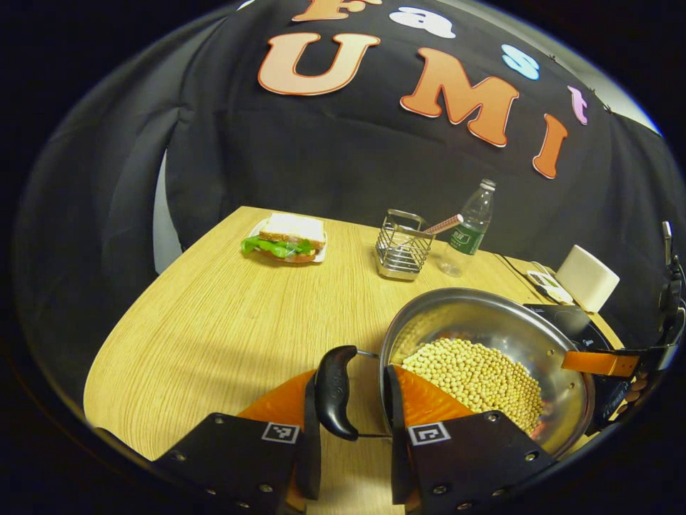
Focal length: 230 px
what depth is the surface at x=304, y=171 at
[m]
Maybe 0.584 m.
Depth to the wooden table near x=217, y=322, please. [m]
That's 0.226 m.
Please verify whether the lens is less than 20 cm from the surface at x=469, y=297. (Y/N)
N.
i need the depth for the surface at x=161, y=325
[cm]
I'd estimate 19.2 cm.
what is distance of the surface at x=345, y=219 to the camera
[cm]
It's 67.4 cm away.
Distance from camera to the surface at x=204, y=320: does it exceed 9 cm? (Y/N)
Y.
